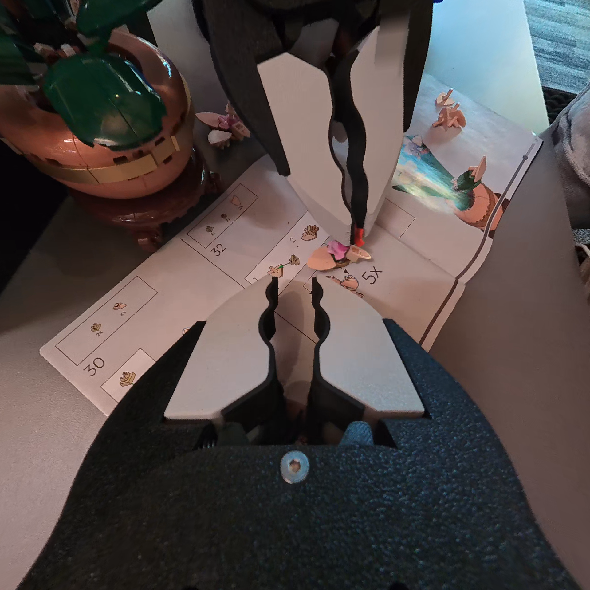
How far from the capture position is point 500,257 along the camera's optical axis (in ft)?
0.616

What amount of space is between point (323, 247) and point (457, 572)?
15.5cm

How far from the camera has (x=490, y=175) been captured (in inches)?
8.54

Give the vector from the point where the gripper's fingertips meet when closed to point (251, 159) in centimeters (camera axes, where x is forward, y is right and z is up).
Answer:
(4.9, -3.4, 9.7)

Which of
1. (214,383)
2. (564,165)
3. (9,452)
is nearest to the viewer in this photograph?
(214,383)

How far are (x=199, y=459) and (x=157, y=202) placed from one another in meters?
0.139

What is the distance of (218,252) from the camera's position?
0.165 m

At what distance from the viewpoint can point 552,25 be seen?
5.744 ft

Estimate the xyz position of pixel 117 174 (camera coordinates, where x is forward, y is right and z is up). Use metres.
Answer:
(0.107, -0.077, 0.052)

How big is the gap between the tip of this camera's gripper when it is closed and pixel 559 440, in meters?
0.183

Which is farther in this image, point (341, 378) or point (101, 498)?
point (341, 378)

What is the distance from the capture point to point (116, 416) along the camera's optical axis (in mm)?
63

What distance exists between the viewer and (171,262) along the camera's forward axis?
15.9cm

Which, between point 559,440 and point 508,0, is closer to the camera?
point 559,440

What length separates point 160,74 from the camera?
112 millimetres

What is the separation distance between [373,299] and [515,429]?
111 mm

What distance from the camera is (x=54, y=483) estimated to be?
116 millimetres

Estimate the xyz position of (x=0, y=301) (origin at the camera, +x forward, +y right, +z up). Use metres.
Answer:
(0.140, -0.167, -0.004)

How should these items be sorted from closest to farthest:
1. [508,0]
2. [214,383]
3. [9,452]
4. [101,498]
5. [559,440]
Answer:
[101,498], [214,383], [9,452], [559,440], [508,0]

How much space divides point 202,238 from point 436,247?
16.8 centimetres

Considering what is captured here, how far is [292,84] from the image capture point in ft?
0.324

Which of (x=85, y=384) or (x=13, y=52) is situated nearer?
(x=13, y=52)

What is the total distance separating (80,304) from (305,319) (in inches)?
5.23

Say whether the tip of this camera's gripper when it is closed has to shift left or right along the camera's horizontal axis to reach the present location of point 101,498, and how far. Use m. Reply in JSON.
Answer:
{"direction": "left", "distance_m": 0.039}

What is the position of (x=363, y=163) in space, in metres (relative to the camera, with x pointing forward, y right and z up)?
(0.123, 0.034, 0.065)

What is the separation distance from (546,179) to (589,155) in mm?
33

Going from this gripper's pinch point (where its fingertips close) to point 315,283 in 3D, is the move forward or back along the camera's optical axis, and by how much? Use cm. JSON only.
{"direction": "back", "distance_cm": 2.5}
